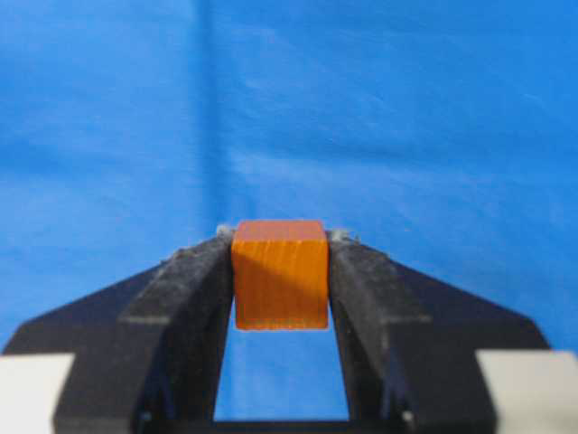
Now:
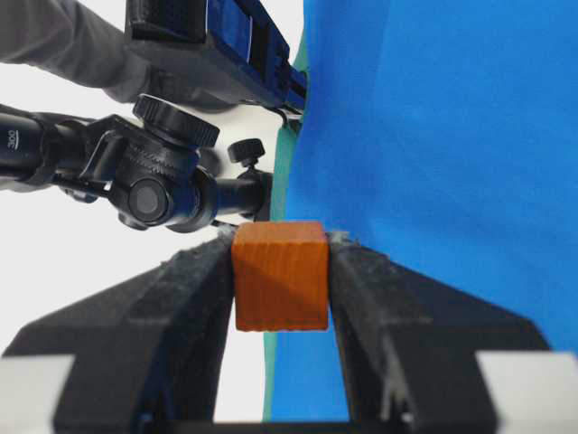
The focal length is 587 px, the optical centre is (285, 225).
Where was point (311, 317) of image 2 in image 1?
moved
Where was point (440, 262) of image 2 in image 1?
[12, 204]
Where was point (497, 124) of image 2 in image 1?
[49, 40]
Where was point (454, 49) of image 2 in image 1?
out of view
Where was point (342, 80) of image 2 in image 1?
out of view
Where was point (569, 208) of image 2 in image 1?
[137, 131]
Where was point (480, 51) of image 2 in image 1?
out of view
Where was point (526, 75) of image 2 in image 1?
out of view
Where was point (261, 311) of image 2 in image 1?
moved
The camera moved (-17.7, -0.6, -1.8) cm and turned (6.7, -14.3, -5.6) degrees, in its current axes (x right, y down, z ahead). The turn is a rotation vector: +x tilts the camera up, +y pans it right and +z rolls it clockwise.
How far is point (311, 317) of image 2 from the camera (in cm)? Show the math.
In image 1: it moved, so can't triangulate
Depth by eye: about 15.3 cm
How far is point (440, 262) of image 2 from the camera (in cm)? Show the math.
In image 1: (12, 204)
Lens distortion: small
With the camera's turn undone = (12, 204) rotated by (-6.7, 14.3, 5.6) degrees = (174, 254)
Shift in x = 174 - 440 = -266 px
Pixels from centre = 174 - 285 = -111 px
Depth = (focal length * move right - pixels from centre * move ahead) / shift = (587 * (-17.7) - (-111) * (-1.8)) / (-266) = (-10389.9 - 199.8) / (-266) = -10589.7 / (-266) = 39.8 cm
